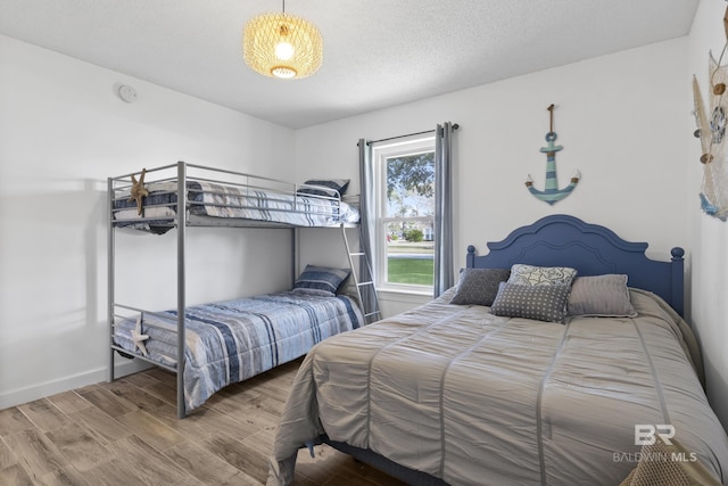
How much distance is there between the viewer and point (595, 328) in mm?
1915

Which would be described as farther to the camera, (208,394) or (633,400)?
(208,394)

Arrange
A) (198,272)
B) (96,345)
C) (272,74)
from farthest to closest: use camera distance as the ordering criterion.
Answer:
1. (198,272)
2. (96,345)
3. (272,74)

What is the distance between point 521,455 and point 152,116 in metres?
3.54

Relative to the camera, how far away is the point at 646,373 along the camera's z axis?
4.16ft

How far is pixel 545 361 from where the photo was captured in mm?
1426

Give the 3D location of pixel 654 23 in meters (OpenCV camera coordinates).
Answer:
(1.85, -1.40, 2.27)

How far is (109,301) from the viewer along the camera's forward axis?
2840 mm

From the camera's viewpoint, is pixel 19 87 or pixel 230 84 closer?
pixel 19 87

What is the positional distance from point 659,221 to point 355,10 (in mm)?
2469

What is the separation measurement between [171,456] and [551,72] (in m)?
3.66

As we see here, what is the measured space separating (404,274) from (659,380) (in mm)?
2636

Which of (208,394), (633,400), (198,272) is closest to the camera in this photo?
(633,400)

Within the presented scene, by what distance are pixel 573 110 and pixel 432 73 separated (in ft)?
3.73

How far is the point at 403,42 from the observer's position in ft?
8.07

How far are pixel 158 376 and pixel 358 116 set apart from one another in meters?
3.13

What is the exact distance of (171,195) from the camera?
242 cm

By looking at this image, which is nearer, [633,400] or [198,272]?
[633,400]

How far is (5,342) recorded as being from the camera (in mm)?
2379

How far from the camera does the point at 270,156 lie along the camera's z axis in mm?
4148

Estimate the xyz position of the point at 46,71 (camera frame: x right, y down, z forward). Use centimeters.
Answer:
(-227, -122, 254)

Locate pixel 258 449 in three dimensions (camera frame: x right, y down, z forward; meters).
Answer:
(-0.57, 1.11, 1.93)

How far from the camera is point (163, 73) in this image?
2.92 m
